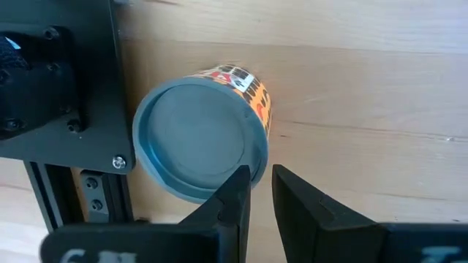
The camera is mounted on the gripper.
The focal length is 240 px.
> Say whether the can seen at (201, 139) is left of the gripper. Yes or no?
yes
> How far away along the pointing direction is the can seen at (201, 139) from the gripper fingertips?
12 millimetres more.
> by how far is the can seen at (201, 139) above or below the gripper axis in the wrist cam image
A correction of 13 millimetres up.
